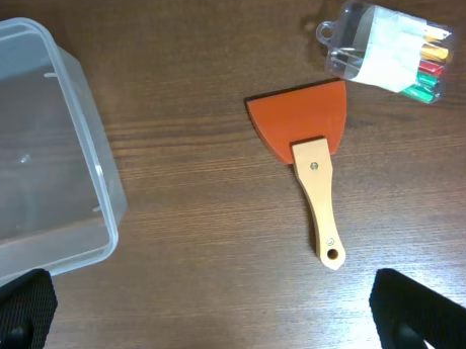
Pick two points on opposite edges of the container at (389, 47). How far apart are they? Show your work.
Physical size: about 6.8 cm
Edge pixels: (373, 84), (395, 11)
Size in pixels = sqrt((395 - 373)^2 + (84 - 11)^2) = 76 px
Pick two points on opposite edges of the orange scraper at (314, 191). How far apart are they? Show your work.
Physical size: about 18.0 cm
Edge pixels: (294, 90), (330, 267)
Size in pixels = sqrt((330 - 294)^2 + (267 - 90)^2) = 181 px
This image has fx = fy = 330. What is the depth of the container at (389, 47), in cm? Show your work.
Depth = focal length * physical size / size in pixels = 330 * 6.8 / 76 = 29.5 cm
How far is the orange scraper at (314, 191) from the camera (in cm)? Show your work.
Depth = focal length * physical size / size in pixels = 330 * 18.0 / 181 = 32.8 cm
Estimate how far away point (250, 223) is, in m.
0.341
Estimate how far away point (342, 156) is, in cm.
33.4
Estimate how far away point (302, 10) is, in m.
0.332
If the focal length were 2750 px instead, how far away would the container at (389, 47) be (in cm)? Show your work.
Depth = focal length * physical size / size in pixels = 2750 * 6.8 / 76 = 246.1 cm
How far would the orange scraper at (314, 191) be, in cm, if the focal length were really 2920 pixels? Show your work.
Depth = focal length * physical size / size in pixels = 2920 * 18.0 / 181 = 290.4 cm
